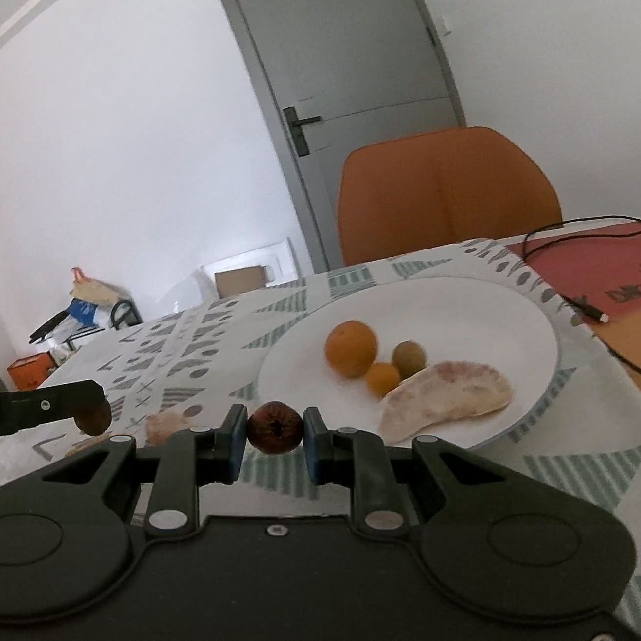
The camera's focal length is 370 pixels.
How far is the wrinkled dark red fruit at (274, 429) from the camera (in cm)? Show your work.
Actual size ≈ 1.9 cm
Opposite edges: (259, 450), (291, 408)
Size in the image = √((291 − 259)² + (450 − 408)²) = 53 px
Distance = focal length × actual size / size in the image = 370 × 1.9 / 53 = 13.3 cm
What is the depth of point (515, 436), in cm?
17.4
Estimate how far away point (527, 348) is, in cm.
19.7
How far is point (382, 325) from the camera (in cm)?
30.1
